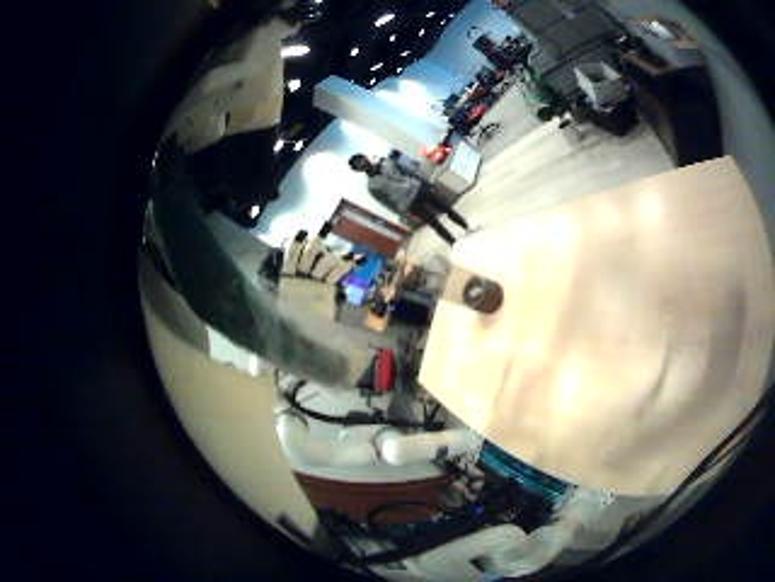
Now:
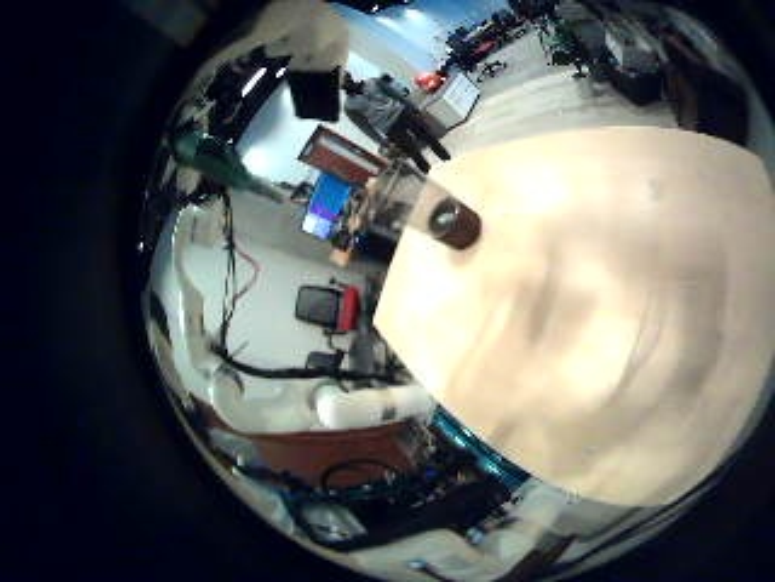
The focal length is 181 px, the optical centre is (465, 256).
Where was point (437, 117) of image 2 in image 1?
[448, 186]
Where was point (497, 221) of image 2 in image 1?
[516, 288]
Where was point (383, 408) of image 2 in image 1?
[438, 447]
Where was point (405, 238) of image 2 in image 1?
[440, 308]
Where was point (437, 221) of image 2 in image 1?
[469, 295]
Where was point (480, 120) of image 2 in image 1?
[486, 182]
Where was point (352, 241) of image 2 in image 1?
[388, 309]
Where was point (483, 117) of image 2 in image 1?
[487, 180]
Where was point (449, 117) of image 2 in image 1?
[458, 184]
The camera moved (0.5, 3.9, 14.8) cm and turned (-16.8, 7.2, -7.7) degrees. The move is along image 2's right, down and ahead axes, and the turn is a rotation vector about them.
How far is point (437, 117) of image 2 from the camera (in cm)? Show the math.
Same point in image 1: (448, 186)
Lens distortion: too large to triangulate
Estimated depth ≈ 230.9 cm
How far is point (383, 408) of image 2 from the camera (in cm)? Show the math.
Same point in image 1: (438, 447)
Lens distortion: too large to triangulate
Estimated depth ≈ 35.1 cm
